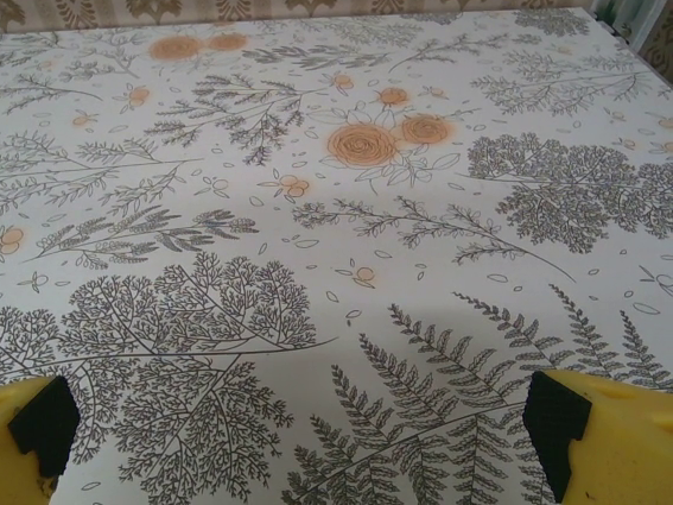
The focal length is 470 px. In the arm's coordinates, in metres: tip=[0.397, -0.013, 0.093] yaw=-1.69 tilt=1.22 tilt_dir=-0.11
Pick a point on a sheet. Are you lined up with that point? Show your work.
Sheet: pixel (297, 248)
Where the gripper would land, going straight down: (308, 500)
Error right in the picture ≈ -0.003 m
Error up in the picture ≈ 0.105 m
Picture right, in the arm's axes = (cos(yaw), sin(yaw)) = (cos(-1.69), sin(-1.69)) = (-0.119, -0.993)
Picture up, in the arm's axes = (-sin(yaw), cos(yaw)) = (0.993, -0.119)
Move = error right × picture right + error up × picture up = -0.003 × (-0.119, -0.993) + 0.105 × (0.993, -0.119) = (0.105, -0.010) m
Target = tip + move = (0.397, -0.013) + (0.105, -0.010) = (0.502, -0.023) m
Length of the move = √(0.105² + (-0.010)²) = 0.105 m
Lined up (within 0.02 m)? 0.105 ≥ 0.02, so no
